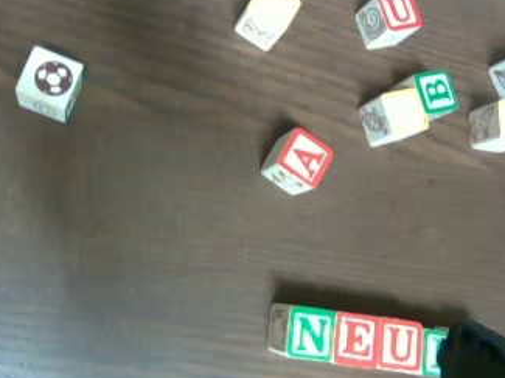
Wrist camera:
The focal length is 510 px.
Query: One person says the J-marked block at [48, 86] is left of the wooden cube at [501, 122] in the camera view; another says right. Which word did the mistaken person use: right or left?
Result: right
Query: If you removed whichever of the wooden cube at [501, 122] or the J-marked block at [48, 86] is further left in the image, which would remain?
Result: the wooden cube
